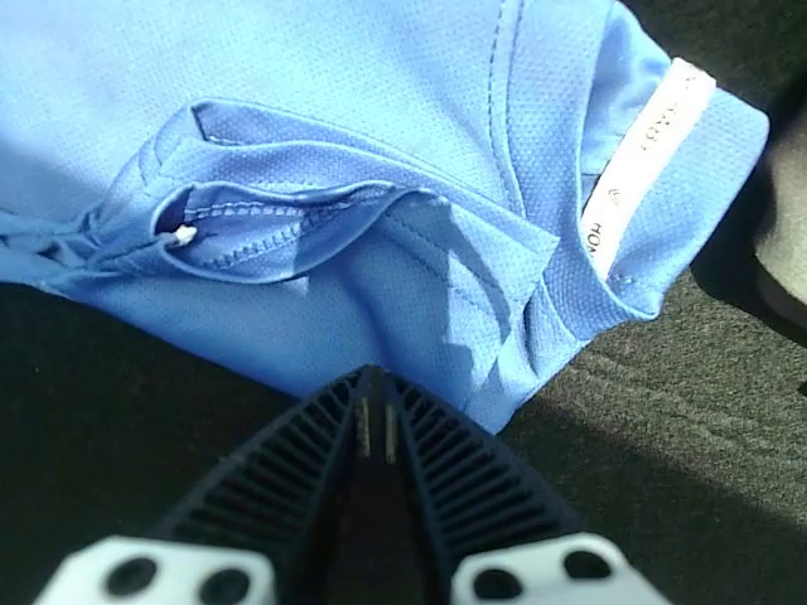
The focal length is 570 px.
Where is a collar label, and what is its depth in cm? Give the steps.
Position in the image: (637, 156)
Endpoints: (613, 153), (657, 179)
Apparent size = √((657 - 613)² + (179 - 153)²) = 51 px
Physical size ≈ 1.3 cm
Distance from the camera = focal length × physical size / apparent size = 570 × 1.3 / 51 = 14.5 cm
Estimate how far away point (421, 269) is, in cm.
14.9
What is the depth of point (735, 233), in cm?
16.5
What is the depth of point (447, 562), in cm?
8.0
